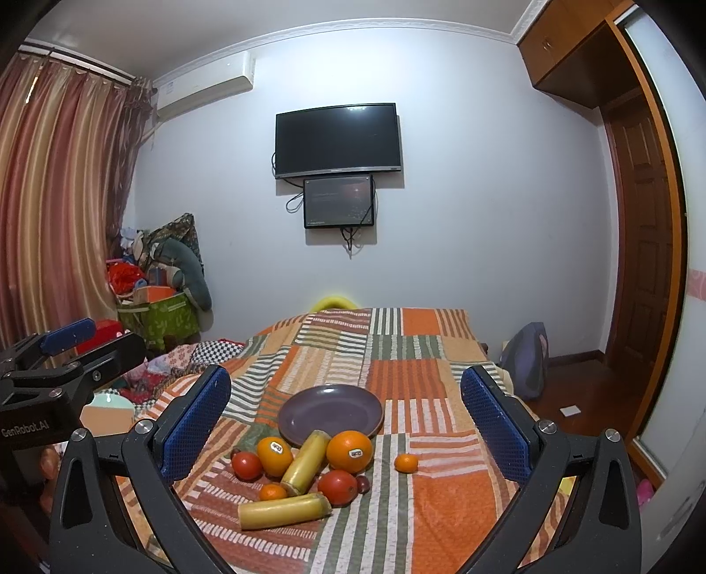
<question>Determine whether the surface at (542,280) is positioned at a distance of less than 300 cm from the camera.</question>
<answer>Yep.</answer>
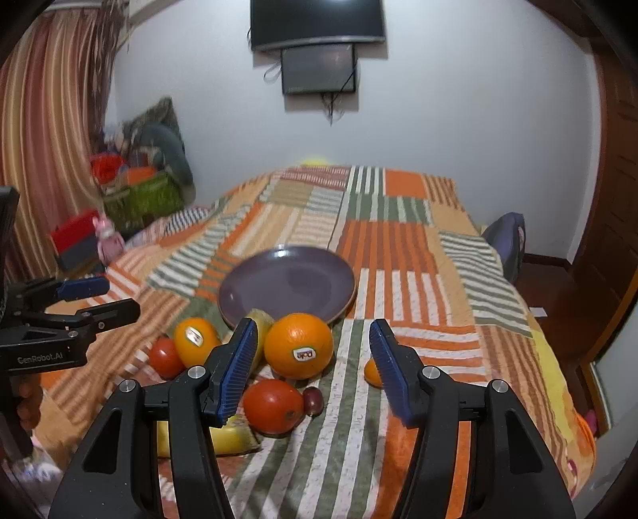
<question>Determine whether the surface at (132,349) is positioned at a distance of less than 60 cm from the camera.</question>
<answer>Yep.</answer>
